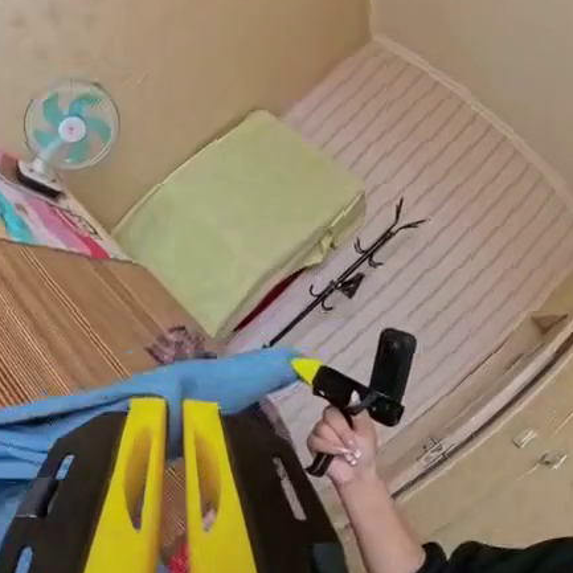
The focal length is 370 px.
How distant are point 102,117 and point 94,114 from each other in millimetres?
35

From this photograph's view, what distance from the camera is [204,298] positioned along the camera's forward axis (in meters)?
2.154

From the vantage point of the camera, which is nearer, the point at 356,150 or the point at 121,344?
the point at 121,344

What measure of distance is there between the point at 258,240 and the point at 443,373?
5.047 ft

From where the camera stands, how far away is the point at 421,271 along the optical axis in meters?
2.582

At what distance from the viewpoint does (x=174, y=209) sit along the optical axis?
7.166 feet

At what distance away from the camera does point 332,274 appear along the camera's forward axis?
2.572m

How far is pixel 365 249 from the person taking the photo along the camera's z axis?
2557mm

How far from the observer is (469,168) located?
2.640 meters

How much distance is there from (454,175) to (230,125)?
5.091 ft

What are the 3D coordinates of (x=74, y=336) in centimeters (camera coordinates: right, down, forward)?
(-48.4, 9.6, 76.2)

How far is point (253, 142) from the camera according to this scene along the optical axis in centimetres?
229.8

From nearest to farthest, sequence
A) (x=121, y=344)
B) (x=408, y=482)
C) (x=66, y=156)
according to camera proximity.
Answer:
(x=121, y=344) < (x=66, y=156) < (x=408, y=482)

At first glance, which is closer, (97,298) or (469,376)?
(97,298)

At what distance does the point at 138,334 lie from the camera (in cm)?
101.7

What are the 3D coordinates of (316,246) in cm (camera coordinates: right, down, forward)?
(19.5, -25.2, 243.0)

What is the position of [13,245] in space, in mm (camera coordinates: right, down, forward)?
(-704, -159, 834)

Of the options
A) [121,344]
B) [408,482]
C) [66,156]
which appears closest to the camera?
[121,344]

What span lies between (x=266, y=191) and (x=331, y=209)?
391 millimetres

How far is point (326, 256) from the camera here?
259.6 centimetres

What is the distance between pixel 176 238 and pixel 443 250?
1768 mm

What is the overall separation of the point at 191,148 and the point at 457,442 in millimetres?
2290

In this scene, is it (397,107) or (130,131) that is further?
(397,107)
